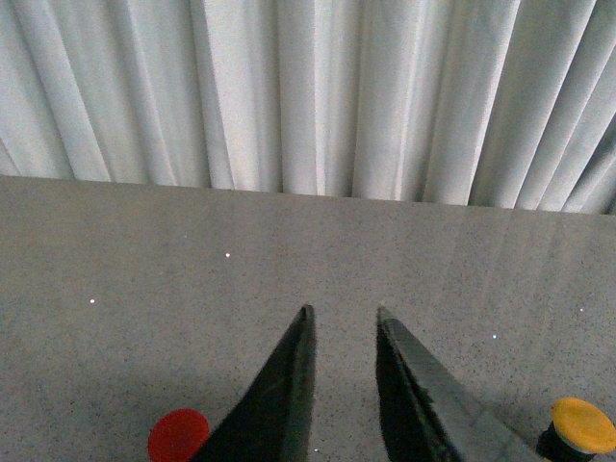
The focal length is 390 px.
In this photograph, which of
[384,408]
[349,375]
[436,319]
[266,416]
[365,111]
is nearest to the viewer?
[266,416]

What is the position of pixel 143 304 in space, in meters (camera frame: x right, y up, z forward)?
(-0.196, -0.081, 0.457)

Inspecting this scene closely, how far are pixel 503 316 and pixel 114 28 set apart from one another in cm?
68.1

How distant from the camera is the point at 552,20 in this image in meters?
0.50

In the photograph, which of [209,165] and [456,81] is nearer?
[456,81]

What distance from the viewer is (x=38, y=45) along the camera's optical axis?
0.60 meters

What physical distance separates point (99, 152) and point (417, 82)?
0.57 meters

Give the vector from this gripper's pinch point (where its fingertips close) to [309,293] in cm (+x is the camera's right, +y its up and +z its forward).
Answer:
(-0.7, -4.9, 37.6)

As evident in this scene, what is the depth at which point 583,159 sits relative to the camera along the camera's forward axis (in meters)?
0.61

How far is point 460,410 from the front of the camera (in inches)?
2.53

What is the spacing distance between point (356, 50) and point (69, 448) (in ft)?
1.94

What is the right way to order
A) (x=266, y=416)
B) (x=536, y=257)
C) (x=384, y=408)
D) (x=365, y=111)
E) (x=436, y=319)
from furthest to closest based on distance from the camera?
(x=365, y=111), (x=536, y=257), (x=436, y=319), (x=384, y=408), (x=266, y=416)

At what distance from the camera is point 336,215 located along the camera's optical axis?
658mm

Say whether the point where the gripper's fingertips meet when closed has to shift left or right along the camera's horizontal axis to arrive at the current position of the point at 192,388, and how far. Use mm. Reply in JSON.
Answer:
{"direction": "left", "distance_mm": 117}

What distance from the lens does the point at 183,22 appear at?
572mm

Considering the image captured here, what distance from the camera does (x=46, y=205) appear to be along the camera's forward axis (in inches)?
26.87

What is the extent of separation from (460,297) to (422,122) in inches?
12.23

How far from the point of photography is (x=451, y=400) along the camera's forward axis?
0.07 meters

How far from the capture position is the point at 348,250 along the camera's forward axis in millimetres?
561

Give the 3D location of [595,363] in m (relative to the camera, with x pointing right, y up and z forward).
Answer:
(0.291, -0.128, 0.386)

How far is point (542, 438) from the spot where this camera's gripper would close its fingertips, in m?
0.27

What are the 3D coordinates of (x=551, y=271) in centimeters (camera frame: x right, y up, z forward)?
(33.3, -4.8, 51.9)

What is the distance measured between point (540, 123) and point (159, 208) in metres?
0.64

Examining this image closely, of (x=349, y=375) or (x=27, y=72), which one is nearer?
(x=349, y=375)

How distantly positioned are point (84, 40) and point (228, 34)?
9.38 inches

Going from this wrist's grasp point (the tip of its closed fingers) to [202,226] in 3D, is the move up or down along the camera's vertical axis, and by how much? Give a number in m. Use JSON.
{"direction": "up", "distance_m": 0.037}
